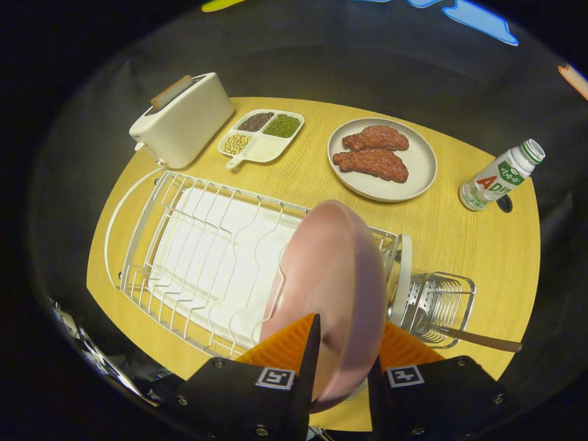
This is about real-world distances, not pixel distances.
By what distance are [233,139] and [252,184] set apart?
0.496 ft

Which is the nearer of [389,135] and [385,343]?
[385,343]

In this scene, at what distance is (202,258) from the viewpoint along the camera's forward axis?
1.101 feet

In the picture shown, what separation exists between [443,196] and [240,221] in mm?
364

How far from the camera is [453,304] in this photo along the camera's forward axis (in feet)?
0.750

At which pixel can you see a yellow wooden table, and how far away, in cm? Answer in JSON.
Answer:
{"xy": [470, 243], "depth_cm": 26.3}

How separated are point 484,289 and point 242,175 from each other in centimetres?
50.4

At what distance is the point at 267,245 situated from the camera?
32.5 centimetres

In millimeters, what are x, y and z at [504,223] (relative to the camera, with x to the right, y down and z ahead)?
(407, -2, 260)

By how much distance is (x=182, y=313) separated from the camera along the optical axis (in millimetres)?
299

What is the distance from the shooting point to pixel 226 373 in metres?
0.061

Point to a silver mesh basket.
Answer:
(437, 301)

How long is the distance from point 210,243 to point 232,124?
35.1 centimetres

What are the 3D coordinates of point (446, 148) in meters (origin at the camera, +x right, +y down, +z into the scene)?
(0.327, -0.197, 0.353)

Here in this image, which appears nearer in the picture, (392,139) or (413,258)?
(413,258)

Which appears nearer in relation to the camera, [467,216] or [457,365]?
[457,365]

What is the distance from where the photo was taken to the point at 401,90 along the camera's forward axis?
0.346 m

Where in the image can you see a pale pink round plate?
[328,283]

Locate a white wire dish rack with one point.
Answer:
[193,250]

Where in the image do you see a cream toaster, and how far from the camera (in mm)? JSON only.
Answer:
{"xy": [184, 121], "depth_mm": 346}

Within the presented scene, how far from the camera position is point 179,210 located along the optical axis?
388 millimetres

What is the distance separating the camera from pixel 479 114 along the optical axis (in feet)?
0.910
